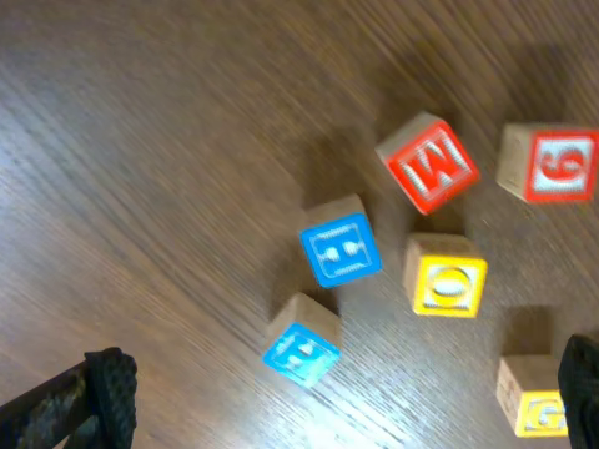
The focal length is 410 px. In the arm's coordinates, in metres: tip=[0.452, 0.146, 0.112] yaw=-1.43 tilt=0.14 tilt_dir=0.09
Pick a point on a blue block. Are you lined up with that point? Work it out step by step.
Blue block: pixel (338, 242)
Going straight down, the gripper lands at: (332, 238)
Offset right in the picture ≈ 0.003 m
Offset up in the picture ≈ -0.002 m
Picture right, in the arm's axes = (cos(yaw), sin(yaw)) = (cos(-1.43), sin(-1.43)) = (0.140, -0.990)
Picture up, in the arm's axes = (-sin(yaw), cos(yaw)) = (0.990, 0.140)
Move = offset right × picture right + offset up × picture up = 0.003 × (0.140, -0.990) + (-0.002) × (0.990, 0.140) = (-0.002, -0.003) m
Target = tip + move = (0.452, 0.146) + (-0.002, -0.003) = (0.450, 0.143) m
Distance to move = √((-0.002)² + (-0.003)²) = 0.004 m
Lined up (within 0.02 m)? 0.004 < 0.02, so yes
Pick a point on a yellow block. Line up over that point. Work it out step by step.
Yellow block: pixel (449, 287)
Going straight down, the gripper lands at: (332, 238)
Offset right in the picture ≈ 0.055 m
Offset up in the picture ≈ -0.025 m
Picture right, in the arm's axes = (cos(yaw), sin(yaw)) = (cos(-1.43), sin(-1.43)) = (0.140, -0.990)
Picture up, in the arm's axes = (-sin(yaw), cos(yaw)) = (0.990, 0.140)
Move = offset right × picture right + offset up × picture up = 0.055 × (0.140, -0.990) + (-0.025) × (0.990, 0.140) = (-0.017, -0.058) m
Target = tip + move = (0.452, 0.146) + (-0.017, -0.058) = (0.435, 0.088) m
Distance to move = √((-0.017)² + (-0.058)²) = 0.060 m
Lined up before moving (within 0.02 m)? 0.060 ≥ 0.02, so no
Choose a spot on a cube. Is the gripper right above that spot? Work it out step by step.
Cube: pixel (549, 162)
Going straight down, the gripper lands at: (332, 238)
Offset right in the picture ≈ 0.091 m
Offset up in the picture ≈ 0.035 m
Picture right, in the arm's axes = (cos(yaw), sin(yaw)) = (cos(-1.43), sin(-1.43)) = (0.140, -0.990)
Picture up, in the arm's axes = (-sin(yaw), cos(yaw)) = (0.990, 0.140)
Move = offset right × picture right + offset up × picture up = 0.091 × (0.140, -0.990) + 0.035 × (0.990, 0.140) = (0.047, -0.085) m
Target = tip + move = (0.452, 0.146) + (0.047, -0.085) = (0.499, 0.061) m
Distance to move = √(0.047² + (-0.085)²) = 0.097 m
Lined up (within 0.02 m)? 0.097 ≥ 0.02, so no
